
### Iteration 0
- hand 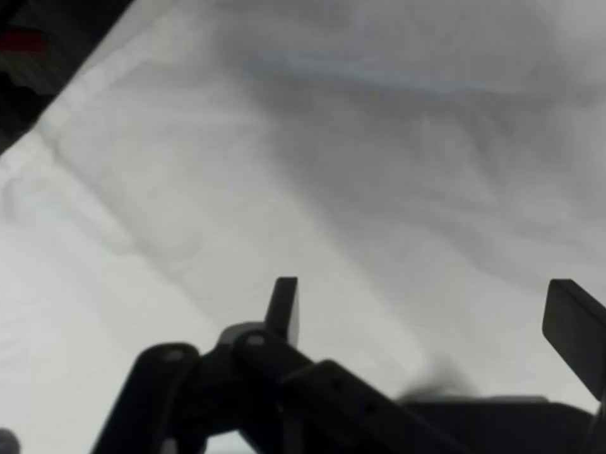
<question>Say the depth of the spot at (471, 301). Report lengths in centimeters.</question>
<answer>25.1</answer>
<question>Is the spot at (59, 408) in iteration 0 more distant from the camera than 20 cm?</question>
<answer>Yes.</answer>

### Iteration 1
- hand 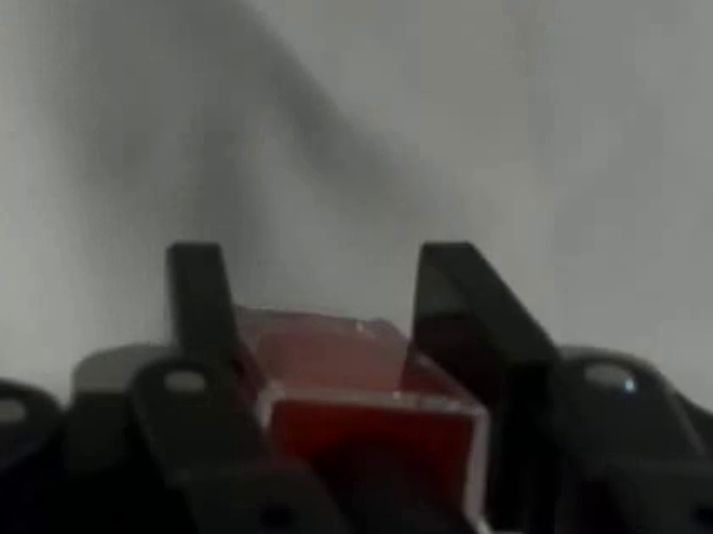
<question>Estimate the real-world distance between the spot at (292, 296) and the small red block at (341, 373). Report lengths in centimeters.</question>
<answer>12.9</answer>
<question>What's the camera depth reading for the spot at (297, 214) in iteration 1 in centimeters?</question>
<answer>27.3</answer>
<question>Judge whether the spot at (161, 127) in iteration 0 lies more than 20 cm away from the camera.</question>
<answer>Yes.</answer>
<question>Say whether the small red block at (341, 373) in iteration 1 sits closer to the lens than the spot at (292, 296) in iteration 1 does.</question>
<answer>Yes.</answer>
